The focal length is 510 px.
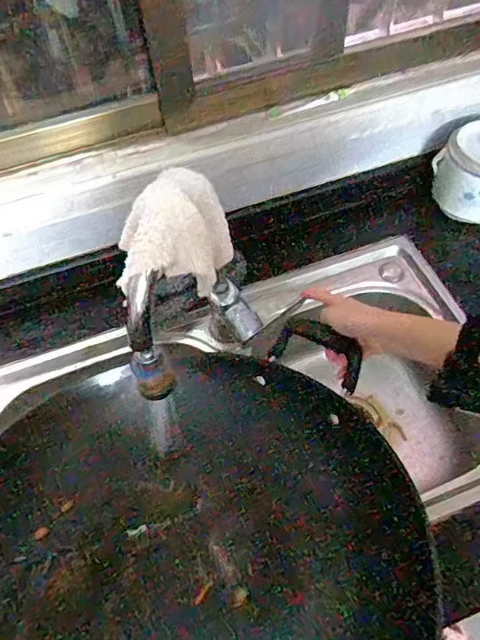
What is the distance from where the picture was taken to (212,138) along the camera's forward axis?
2.572ft

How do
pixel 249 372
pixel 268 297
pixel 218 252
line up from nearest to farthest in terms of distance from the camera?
pixel 218 252 → pixel 249 372 → pixel 268 297

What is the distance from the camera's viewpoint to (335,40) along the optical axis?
2.379 feet

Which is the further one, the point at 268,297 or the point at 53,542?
the point at 268,297

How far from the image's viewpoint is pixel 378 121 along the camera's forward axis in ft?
2.611

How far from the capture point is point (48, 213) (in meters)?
0.711

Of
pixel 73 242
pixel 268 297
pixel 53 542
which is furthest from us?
pixel 268 297

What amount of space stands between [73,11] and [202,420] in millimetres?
743

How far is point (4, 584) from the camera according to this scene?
0.514 m

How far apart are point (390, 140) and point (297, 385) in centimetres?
47.1

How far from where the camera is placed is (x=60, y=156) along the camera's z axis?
2.392ft

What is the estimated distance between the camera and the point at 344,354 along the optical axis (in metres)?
0.579

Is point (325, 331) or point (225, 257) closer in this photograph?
point (225, 257)

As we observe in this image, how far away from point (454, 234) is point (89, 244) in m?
0.619

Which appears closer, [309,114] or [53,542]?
[53,542]

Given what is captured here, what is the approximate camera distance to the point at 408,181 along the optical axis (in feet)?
2.869

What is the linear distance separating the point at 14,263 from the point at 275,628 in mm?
572

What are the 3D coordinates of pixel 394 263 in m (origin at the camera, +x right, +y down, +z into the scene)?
(0.254, -0.094, 0.838)

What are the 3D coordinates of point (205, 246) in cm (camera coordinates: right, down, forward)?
(-3.2, -6.8, 46.1)

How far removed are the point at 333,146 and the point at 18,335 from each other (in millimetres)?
582

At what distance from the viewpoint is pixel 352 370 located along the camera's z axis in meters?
0.576

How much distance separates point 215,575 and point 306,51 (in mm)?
718

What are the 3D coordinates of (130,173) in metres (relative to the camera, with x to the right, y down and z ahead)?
(-0.154, -0.207, 0.702)
